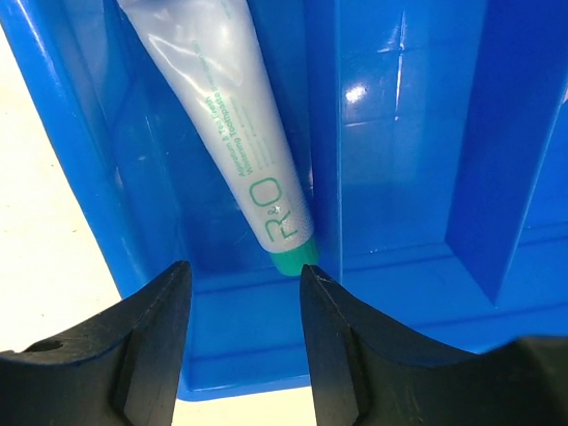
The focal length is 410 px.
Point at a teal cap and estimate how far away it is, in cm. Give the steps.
Pixel: (289, 261)
Edge pixels: (277, 267), (317, 251)
Apparent size = sqrt((317 - 277)**2 + (267 - 251)**2) = 43 px
Real size ~ 2.4 cm
Depth = focal length * real size / apparent size = 410 * 2.4 / 43 = 22.9 cm
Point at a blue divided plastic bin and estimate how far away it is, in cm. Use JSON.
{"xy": [418, 85], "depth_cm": 20.1}
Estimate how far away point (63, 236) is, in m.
0.244
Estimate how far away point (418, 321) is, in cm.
21.4
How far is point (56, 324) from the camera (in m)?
0.288
